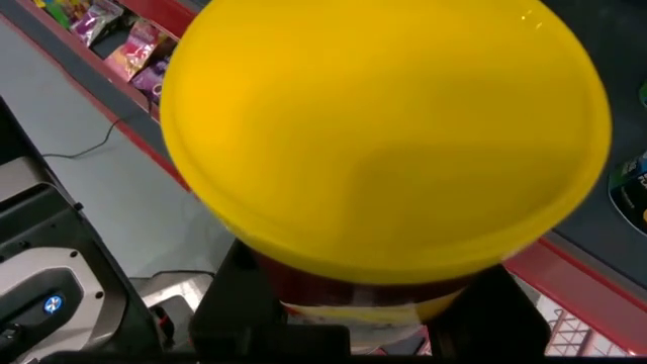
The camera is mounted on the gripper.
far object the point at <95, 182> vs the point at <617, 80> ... The point at <95, 182>
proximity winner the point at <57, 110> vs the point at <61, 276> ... The point at <61, 276>
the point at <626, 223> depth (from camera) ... 0.20 meters
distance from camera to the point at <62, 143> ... 1.26 meters
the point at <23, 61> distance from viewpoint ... 1.41 meters
